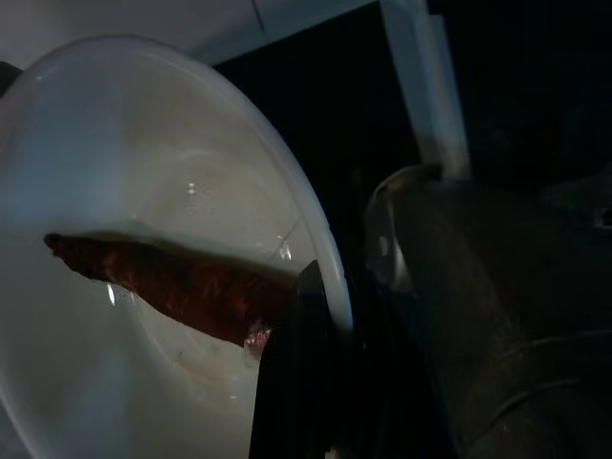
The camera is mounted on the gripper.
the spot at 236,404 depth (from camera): 0.146 meters.
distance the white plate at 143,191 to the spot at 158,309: 0.044 meters.
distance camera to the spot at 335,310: 0.071 meters.
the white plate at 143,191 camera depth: 0.145 meters.
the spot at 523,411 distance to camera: 0.102 meters.
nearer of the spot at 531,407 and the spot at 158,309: The spot at 531,407.
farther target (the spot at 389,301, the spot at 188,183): The spot at 188,183.
